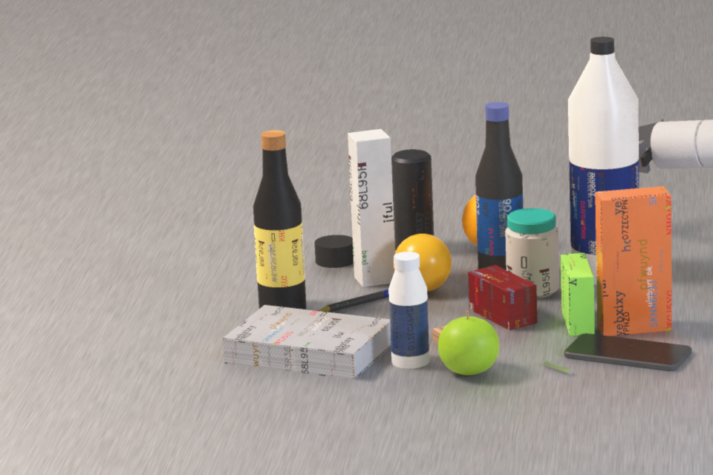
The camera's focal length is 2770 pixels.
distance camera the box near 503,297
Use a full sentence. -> From the look of it, the box near 503,297 is 3.39 m from the camera.
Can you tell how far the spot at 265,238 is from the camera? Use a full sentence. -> The depth of the spot at 265,238 is 3.44 m.
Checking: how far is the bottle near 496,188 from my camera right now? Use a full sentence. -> From the look of it, the bottle near 496,188 is 3.50 m from the camera.
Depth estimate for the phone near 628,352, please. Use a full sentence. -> In camera coordinates, the phone near 628,352 has a depth of 3.29 m.
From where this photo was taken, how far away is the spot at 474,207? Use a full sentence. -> The range from the camera to the spot at 474,207 is 3.64 m.
